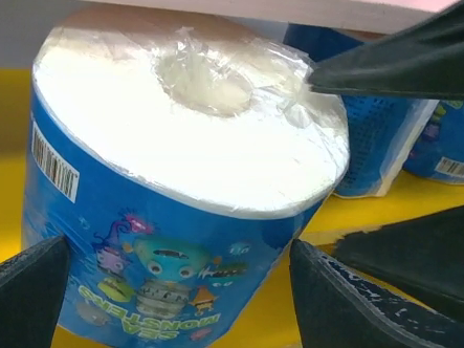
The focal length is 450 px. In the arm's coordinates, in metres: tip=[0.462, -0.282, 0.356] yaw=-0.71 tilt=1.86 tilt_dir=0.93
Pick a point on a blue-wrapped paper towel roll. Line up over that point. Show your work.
Blue-wrapped paper towel roll: at (172, 214)
Going straight down, the gripper lands at: (177, 248)
Gap right in the picture ≈ -0.006 m
Gap up in the picture ≈ -0.020 m, after correcting for the viewing angle (in raw pixels, the point is above the landing spot)
Picture right, in the arm's axes = (cos(yaw), sin(yaw)) = (cos(-0.71), sin(-0.71)) = (0.758, -0.652)
Picture up, in the arm's axes = (-sin(yaw), cos(yaw)) = (0.652, 0.758)
Move = gap right × picture right + gap up × picture up = -0.006 × (0.758, -0.652) + (-0.020) × (0.652, 0.758) = (-0.018, -0.011) m
Goal = tip + move = (0.462, -0.282) + (-0.018, -0.011) = (0.444, -0.293) m
Length of the move = √((-0.018)² + (-0.011)²) = 0.021 m
Lined up already (within 0.02 m)? 0.021 ≥ 0.02, so no
